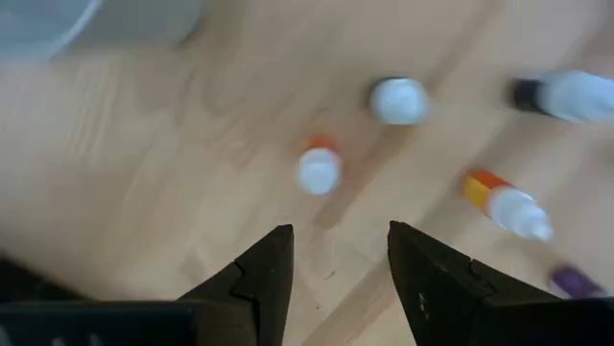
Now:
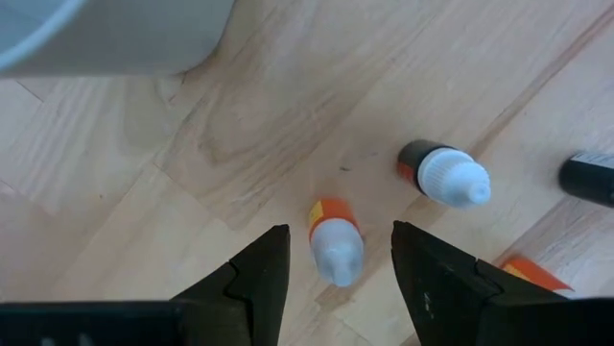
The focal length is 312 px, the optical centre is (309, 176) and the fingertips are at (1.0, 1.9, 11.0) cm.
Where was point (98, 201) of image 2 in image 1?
[127, 159]
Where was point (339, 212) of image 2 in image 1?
[322, 144]
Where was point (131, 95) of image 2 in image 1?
[141, 66]
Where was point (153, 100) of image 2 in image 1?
[160, 68]
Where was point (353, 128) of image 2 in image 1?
[326, 72]
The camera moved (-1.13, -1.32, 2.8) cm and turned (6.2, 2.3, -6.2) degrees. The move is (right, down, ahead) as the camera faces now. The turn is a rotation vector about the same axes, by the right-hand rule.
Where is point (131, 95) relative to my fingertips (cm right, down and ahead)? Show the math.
In image 1: (141, 66)
Lens distortion: small
Corrected for the turn = (141, 66) rotated by (-6.2, -2.3, 6.2) degrees = (142, 83)
Disparity in y = 83 - 95 = -12 px
Pixels from centre = 83 - 176 = -93 px
Depth = (focal length * move down - pixels from centre * move ahead) / disparity = (312 * (-1.32) - (-93) * 2.8) / (-12) = (-411.84 - (-260.4)) / (-12) = -151.44 / (-12) = 12.6 cm
Right of the camera = (x - centre x) * depth / focal length = (131 - 309) * 12.6 / 312 = -7.2 cm
Down from the camera = (y - centre y) * depth / focal length = (95 - 176) * 12.6 / 312 = -3.3 cm
Offset = (right, down, depth) - fingertips = (-7.2, -3.3, 12.6) - (1.0, 1.9, 11.0) = (-8.2, -5.2, 1.6) cm
Between the fingers? no
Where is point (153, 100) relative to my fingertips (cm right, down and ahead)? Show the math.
In image 1: (160, 68)
Lens distortion: small
Corrected for the turn = (160, 68) rotated by (-6.2, -2.3, 6.2) degrees = (160, 87)
Disparity in y = 87 - 100 = -13 px
Pixels from centre = 87 - 176 = -89 px
Depth = (focal length * move down - pixels from centre * move ahead) / disparity = (312 * (-1.32) - (-89) * 2.8) / (-13) = (-411.84 - (-249.2)) / (-13) = -162.64 / (-13) = 12.5 cm
Right of the camera = (x - centre x) * depth / focal length = (153 - 309) * 12.5 / 312 = -6.2 cm
Down from the camera = (y - centre y) * depth / focal length = (100 - 176) * 12.5 / 312 = -3.0 cm
Offset = (right, down, depth) - fingertips = (-6.2, -3.0, 12.5) - (1.0, 1.9, 11.0) = (-7.2, -4.9, 1.5) cm
Between the fingers? no
